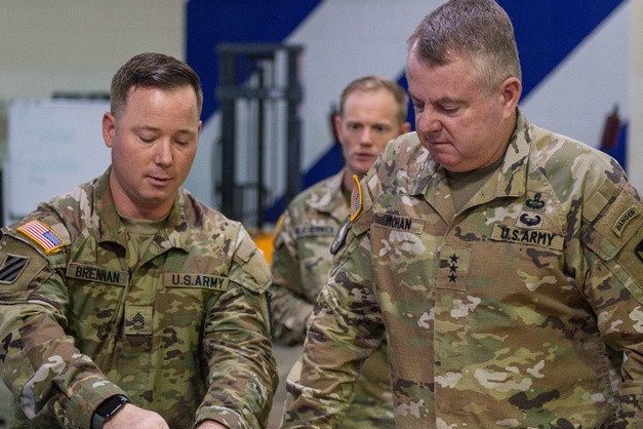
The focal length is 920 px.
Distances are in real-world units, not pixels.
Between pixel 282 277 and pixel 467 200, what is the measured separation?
1.24m

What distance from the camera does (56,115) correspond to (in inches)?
274

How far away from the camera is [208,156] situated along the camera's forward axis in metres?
7.15

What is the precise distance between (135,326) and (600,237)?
2.84 ft

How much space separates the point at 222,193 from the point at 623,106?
2.83m

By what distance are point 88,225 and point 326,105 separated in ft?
17.1

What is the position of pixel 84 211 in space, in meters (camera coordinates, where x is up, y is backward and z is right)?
(0.00, -1.75, -0.46)

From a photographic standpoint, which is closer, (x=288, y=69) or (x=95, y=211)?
(x=95, y=211)

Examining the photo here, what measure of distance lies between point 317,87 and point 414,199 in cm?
530

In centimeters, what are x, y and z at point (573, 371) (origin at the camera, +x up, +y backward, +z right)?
(-26, -155, 42)

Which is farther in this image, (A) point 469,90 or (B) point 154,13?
(B) point 154,13

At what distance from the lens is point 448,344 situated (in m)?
1.57

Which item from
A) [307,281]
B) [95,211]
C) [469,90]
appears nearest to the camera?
[469,90]

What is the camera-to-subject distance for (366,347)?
1689mm

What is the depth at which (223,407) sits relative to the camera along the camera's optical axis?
1.55 metres

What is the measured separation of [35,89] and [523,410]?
6.57 meters

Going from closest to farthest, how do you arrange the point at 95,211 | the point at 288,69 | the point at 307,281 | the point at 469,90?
the point at 469,90 < the point at 95,211 < the point at 307,281 < the point at 288,69

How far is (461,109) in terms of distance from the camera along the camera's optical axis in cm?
147

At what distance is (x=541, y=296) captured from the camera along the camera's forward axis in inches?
59.6

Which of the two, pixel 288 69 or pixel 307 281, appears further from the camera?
pixel 288 69

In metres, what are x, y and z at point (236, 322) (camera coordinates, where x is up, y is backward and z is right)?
(-0.21, -1.75, -0.16)

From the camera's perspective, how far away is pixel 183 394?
5.94ft

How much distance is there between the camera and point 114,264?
174cm
